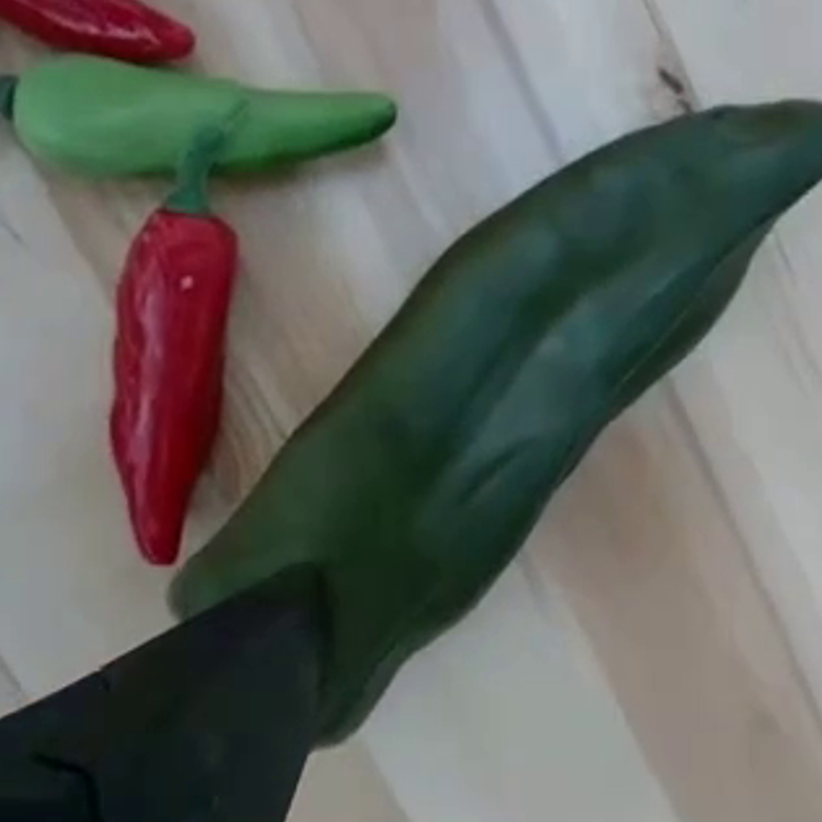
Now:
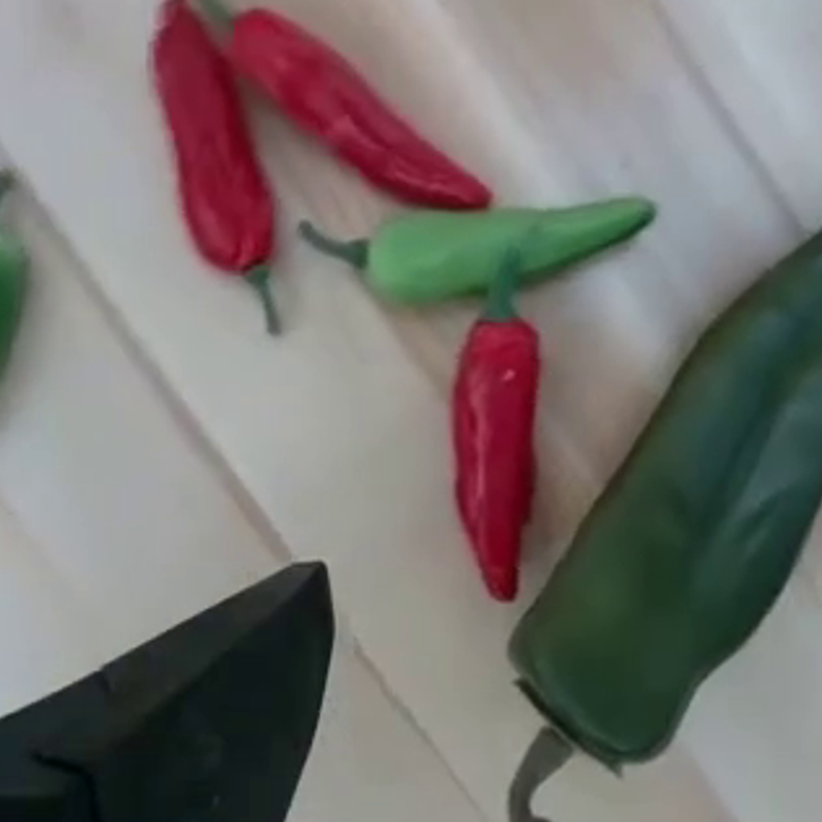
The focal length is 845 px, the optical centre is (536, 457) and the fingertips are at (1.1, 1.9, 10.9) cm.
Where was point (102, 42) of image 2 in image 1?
out of view
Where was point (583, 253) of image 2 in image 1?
[307, 153]
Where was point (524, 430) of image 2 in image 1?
[208, 354]
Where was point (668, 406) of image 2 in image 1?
[398, 325]
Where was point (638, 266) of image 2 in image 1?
[379, 184]
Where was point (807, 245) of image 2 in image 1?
[582, 161]
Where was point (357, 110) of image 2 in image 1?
out of view
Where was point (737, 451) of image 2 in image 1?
[477, 385]
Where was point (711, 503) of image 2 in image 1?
[440, 440]
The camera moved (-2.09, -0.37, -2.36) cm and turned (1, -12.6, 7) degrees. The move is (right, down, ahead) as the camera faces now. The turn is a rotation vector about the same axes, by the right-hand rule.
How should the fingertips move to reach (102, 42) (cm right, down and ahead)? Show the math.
Match in image 1: out of view, so can't triangulate
Depth ≈ 16.6 cm
Right of the camera ≈ -8.6 cm
Down from the camera ≈ -8.3 cm
From the fingertips = (right, down, depth) − fingertips = (-8.6, -8.3, 16.6) − (1.1, 1.9, 10.9) = (-9.7, -10.2, 5.7) cm
If I closed now, would that point be between the fingertips? no
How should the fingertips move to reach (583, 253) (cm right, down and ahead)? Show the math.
Match in image 1: (307, 153)
Lens distortion: small
Without the rotation = (307, 153) rotated by (-1, 12.6, -7) degrees = (466, 198)
Shift in x = 466 − 583 = -117 px
Pixels from centre = 466 − 536 = -70 px
Depth = (focal length × move right − pixels from centre × move ahead) / shift = (845 × (-2.09) − (-70) × (-2.36)) / (-117) = (-1766.05 − 165.2) / (-117) = -1931.25 / (-117) = 16.5 cm
Right of the camera = (x − centre x) × depth / focal length = (583 − 536) × 16.5 / 845 = 0.9 cm
Down from the camera = (y − centre y) × depth / focal length = (253 − 457) × 16.5 / 845 = -4.0 cm
From the fingertips = (right, down, depth) − fingertips = (0.9, -4.0, 16.5) − (1.1, 1.9, 10.9) = (-0.2, -5.9, 5.6) cm
If I closed now, would that point be between the fingertips? no
